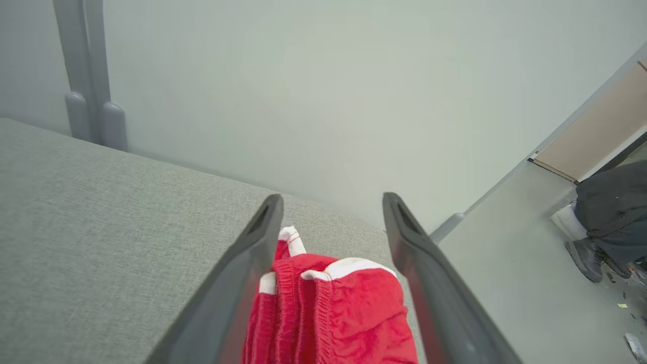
Determine whether the red garment @ (x=343, y=308) is located at a distance greater than 40 cm from the camera. Yes or no?
No
Determine whether the surface at (x=486, y=97) is located at a distance greater than 20 cm from the camera. Yes or no?
Yes
Determine whether the surface at (x=192, y=247) is located at a distance greater than 60 cm from the camera. Yes or no?
No
Determine whether the surface at (x=188, y=93) is located at a distance greater than 100 cm from the camera. Yes or no?
No
Determine whether the surface at (x=542, y=39) is located at a distance greater than 34 cm from the camera. Yes or no?
Yes
